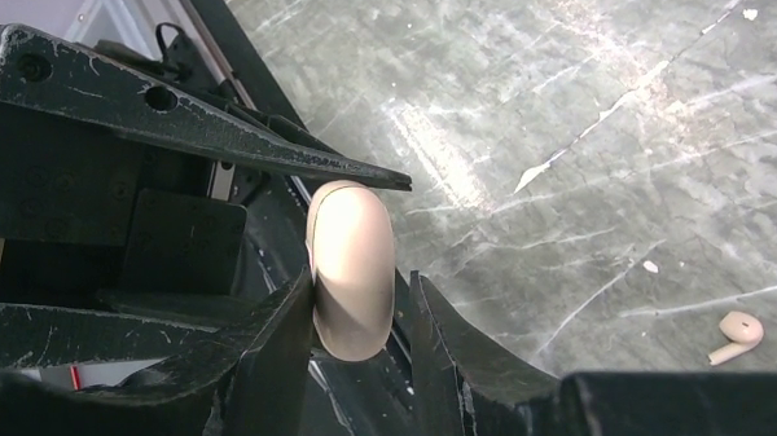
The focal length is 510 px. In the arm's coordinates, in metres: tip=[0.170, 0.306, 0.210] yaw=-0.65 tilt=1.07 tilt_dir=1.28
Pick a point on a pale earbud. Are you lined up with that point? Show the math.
Pale earbud: pixel (738, 333)
Spot straight below the gripper: (360, 286)
Offset right in the picture ~ 0.096 m
Offset up in the picture ~ -0.027 m
Picture right, in the arm's axes = (cos(yaw), sin(yaw)) = (cos(-0.65), sin(-0.65)) = (0.796, -0.605)
Picture up, in the arm's axes = (-sin(yaw), cos(yaw)) = (0.605, 0.796)
Move = offset right * picture right + offset up * picture up = 0.096 * (0.796, -0.605) + (-0.027) * (0.605, 0.796) = (0.060, -0.080) m
Target = tip + move = (0.170, 0.306) + (0.060, -0.080) = (0.230, 0.226) m
Distance to move = sqrt(0.060**2 + (-0.080)**2) = 0.100 m
Lined up (within 0.02 m)? 0.100 >= 0.02, so no
